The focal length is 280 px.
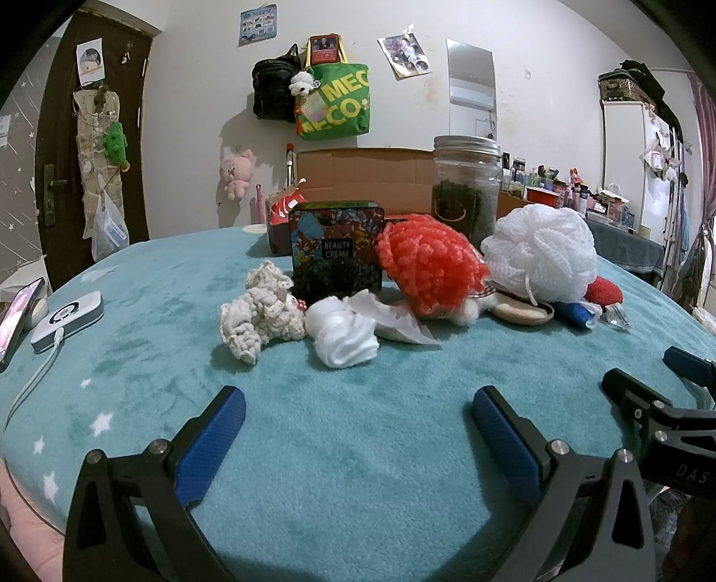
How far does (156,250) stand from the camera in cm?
38.2

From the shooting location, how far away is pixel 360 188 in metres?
0.49

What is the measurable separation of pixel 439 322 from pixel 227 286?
0.582 feet

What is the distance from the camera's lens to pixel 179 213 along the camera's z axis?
123.2 cm

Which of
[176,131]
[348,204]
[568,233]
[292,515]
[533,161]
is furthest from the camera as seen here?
[533,161]

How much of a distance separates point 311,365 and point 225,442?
0.06 metres

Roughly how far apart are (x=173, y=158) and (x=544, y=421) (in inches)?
67.48

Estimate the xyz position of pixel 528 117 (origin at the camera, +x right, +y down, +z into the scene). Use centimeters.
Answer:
(99.3, -112.7, 107.1)

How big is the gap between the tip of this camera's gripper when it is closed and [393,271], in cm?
6.0

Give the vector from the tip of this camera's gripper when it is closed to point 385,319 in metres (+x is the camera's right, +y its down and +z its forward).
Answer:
(0.014, -0.030, 0.010)

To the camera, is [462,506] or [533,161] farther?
[533,161]

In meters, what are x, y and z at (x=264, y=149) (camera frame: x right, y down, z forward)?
(-0.466, -0.798, 1.137)

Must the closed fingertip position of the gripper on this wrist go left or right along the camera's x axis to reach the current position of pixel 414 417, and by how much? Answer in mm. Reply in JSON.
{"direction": "right", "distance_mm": 23}

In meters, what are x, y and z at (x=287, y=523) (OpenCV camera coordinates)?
(-0.022, 0.064, 0.063)

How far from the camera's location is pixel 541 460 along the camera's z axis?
0.06 metres

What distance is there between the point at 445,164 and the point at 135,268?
406 mm

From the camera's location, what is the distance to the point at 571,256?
138 millimetres

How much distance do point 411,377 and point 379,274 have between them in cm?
10.2

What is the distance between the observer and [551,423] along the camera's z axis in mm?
91

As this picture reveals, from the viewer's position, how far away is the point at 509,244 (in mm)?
170

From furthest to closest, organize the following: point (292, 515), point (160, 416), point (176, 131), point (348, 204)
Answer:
point (176, 131) > point (348, 204) > point (160, 416) > point (292, 515)

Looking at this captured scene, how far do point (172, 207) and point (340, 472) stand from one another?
166.2 cm

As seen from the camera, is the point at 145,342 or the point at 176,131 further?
the point at 176,131

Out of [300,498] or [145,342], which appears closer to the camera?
[300,498]

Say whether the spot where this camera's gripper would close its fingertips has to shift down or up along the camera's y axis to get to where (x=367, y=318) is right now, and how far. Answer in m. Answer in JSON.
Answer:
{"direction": "up", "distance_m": 0.031}

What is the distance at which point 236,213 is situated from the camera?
1279mm

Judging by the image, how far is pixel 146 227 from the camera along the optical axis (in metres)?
1.21
